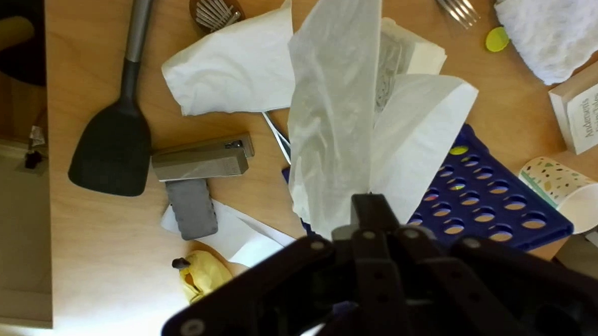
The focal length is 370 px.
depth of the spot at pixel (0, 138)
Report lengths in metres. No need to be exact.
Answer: 1.27
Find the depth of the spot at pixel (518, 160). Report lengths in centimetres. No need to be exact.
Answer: 60
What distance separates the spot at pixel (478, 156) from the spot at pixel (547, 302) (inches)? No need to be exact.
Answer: 16
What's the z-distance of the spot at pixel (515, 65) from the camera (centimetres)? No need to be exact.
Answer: 52
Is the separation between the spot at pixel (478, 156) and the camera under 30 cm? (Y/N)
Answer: N
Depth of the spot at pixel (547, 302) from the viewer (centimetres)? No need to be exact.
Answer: 10
